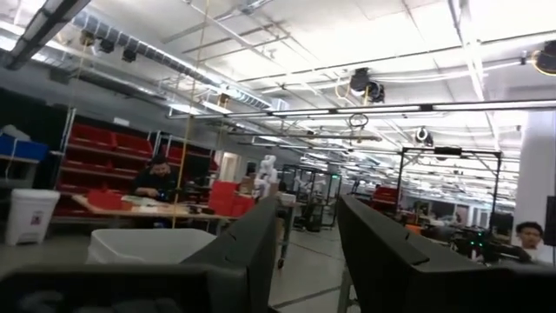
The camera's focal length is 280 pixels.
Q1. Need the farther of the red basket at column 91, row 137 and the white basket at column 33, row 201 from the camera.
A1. The red basket is farther.

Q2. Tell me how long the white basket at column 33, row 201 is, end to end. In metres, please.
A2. I'd say 0.55 m.

